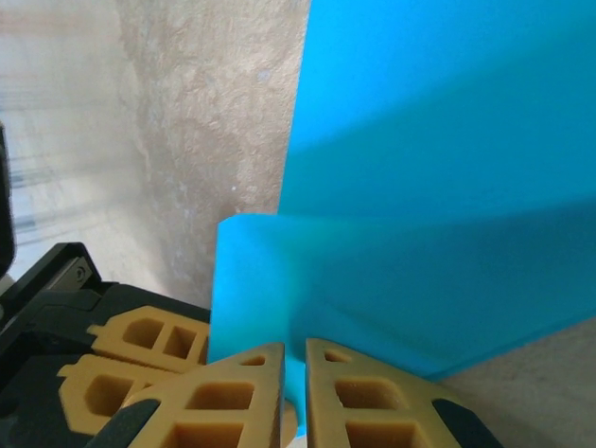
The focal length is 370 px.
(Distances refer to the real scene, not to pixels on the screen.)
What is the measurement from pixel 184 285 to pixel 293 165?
104mm

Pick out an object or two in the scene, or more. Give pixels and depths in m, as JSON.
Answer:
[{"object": "paper sheet", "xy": [429, 187], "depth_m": 0.062}]

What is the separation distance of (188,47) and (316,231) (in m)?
0.077

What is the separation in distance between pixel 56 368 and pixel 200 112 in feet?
0.281

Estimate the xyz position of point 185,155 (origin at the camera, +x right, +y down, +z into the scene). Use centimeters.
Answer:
(-4.1, -2.5, 13.4)

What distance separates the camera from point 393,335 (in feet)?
0.240

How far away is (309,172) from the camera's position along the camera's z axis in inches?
3.26

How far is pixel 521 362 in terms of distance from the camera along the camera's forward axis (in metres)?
0.063

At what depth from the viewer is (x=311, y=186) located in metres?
0.083

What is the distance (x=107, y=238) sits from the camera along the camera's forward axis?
25.1cm

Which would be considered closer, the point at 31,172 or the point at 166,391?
the point at 166,391

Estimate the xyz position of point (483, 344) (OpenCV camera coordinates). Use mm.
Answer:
(31, 20, 63)

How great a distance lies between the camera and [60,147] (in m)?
0.290

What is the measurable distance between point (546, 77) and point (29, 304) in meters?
0.143

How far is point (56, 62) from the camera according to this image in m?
0.233

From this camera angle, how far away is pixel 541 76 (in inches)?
1.88

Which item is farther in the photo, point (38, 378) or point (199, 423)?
point (38, 378)
